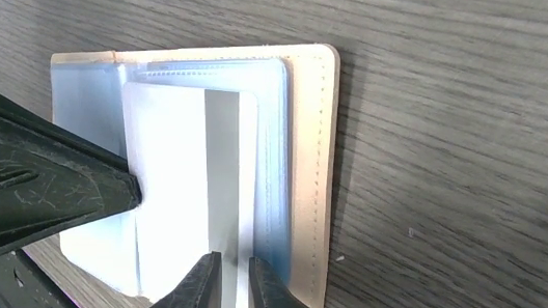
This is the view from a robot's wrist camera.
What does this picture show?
A black gripper is at a stitched item with tan edging, light blue layers and white panels, which lies on a grey wood-grain surface.
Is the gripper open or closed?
The gripper is open.
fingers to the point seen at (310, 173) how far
About 4.2 cm
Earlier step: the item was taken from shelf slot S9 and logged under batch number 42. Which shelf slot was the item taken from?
Slot S9
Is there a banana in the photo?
No, there is no banana in view.
